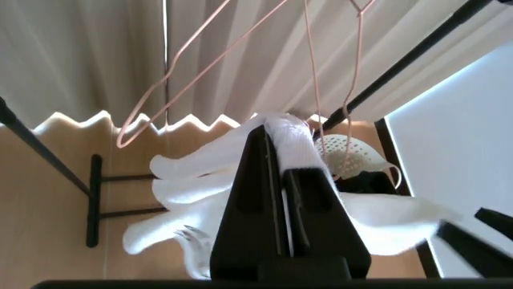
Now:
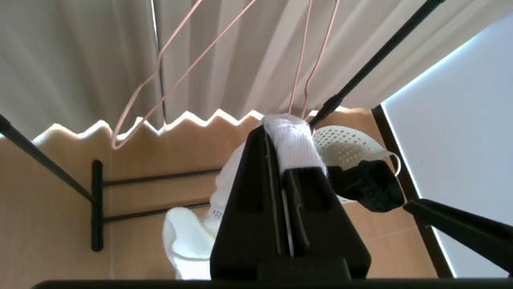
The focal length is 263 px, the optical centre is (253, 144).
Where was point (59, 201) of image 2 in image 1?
[57, 193]
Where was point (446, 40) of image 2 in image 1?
[453, 59]
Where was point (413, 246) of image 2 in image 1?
[407, 261]
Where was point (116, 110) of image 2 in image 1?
[120, 105]
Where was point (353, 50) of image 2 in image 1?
[361, 63]
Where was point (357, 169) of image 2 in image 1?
[358, 179]
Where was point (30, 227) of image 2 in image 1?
[25, 218]
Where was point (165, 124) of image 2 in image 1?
[167, 124]
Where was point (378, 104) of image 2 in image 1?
[382, 118]
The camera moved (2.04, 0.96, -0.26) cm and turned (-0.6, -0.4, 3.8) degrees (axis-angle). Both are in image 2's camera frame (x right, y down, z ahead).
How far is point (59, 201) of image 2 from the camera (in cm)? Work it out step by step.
In image 1: (57, 193)
Lens distortion: small
With the camera's turn undone = (57, 193) rotated by (0.6, 0.4, -3.8) degrees = (64, 203)
Shift in x = 64 − 59 = 5 px, too small to triangulate
Depth by eye ≈ 113.8 cm
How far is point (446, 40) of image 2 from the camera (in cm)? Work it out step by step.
In image 1: (453, 59)
Lens distortion: small
With the camera's turn undone = (453, 59) rotated by (0.6, 0.4, -3.8) degrees = (450, 42)
Shift in x = 450 − 446 = 4 px, too small to triangulate
Depth by eye ≈ 119.5 cm
